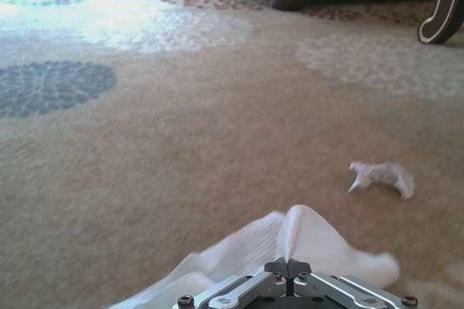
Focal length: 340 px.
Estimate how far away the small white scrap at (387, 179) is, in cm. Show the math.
Actual span: about 6.3 cm
Opposite edges: (354, 175), (414, 183)
Span in pixels = sqrt((414 - 354)^2 + (183 - 175)^2) = 61 px
Distance = focal length * actual span / span in pixels = 340 * 6.3 / 61 = 35.1 cm
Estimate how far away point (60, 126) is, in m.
0.45
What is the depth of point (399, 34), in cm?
93.7
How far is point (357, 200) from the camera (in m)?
0.35
